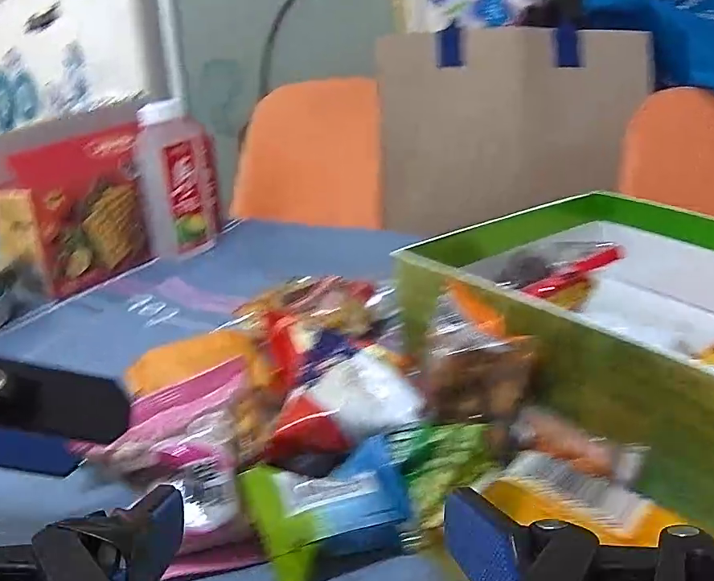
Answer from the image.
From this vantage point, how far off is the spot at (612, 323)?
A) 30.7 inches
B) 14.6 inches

B)

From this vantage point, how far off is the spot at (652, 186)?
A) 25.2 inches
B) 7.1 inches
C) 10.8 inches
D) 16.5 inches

A)

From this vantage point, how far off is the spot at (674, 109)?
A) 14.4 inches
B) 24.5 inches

B)

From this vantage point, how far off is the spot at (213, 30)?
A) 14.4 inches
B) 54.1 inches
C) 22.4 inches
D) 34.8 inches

B)

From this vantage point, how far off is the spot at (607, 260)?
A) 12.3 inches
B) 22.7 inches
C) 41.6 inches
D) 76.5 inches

A)

